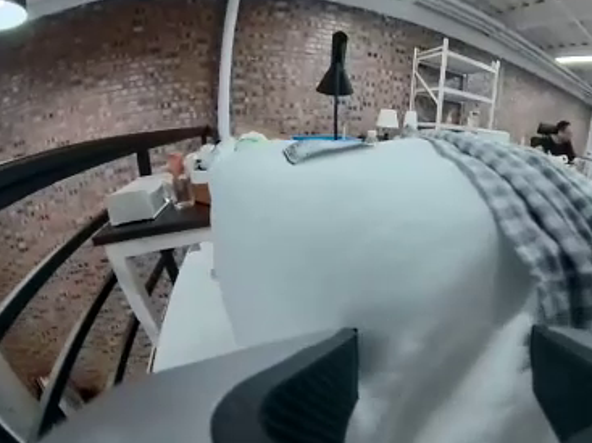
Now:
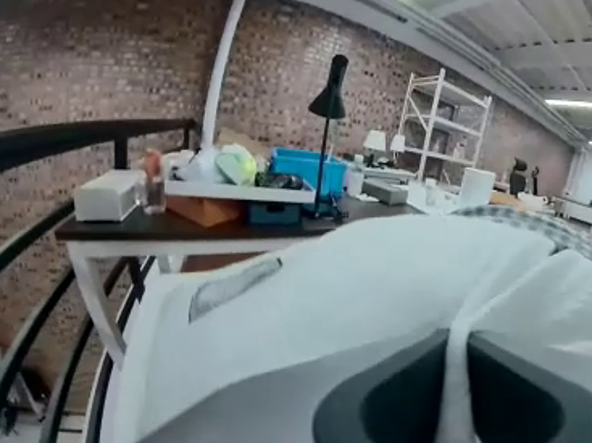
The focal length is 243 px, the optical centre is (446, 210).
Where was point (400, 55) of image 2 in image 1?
[401, 32]
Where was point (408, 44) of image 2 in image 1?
[408, 19]
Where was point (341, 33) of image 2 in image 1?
[338, 18]
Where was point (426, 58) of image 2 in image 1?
[428, 31]
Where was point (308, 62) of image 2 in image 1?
[311, 52]
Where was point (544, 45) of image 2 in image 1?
[547, 3]
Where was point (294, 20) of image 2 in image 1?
[290, 14]
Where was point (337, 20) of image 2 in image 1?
[333, 6]
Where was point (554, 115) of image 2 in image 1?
[566, 73]
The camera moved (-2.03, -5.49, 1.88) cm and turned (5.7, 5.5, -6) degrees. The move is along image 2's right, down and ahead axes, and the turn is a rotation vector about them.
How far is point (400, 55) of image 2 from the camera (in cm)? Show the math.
Same point in image 1: (401, 32)
Lens distortion: too large to triangulate
Depth by eye ≈ 282.3 cm
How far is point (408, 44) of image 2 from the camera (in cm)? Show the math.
Same point in image 1: (408, 19)
Lens distortion: too large to triangulate
Depth by eye ≈ 280.6 cm
